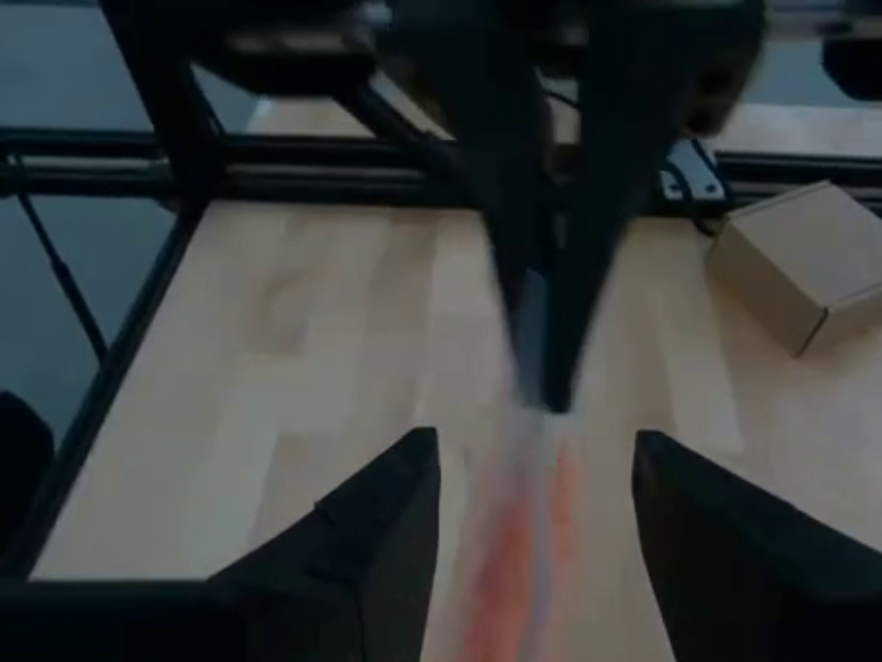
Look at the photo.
Input: Across, is the small cardboard box at x=814, y=263 bigger than 11 inches?
Output: nope
Input: Find the distance between the small cardboard box at x=814, y=263 and the camera. [inches] Write numbers in words.
Output: seventeen inches
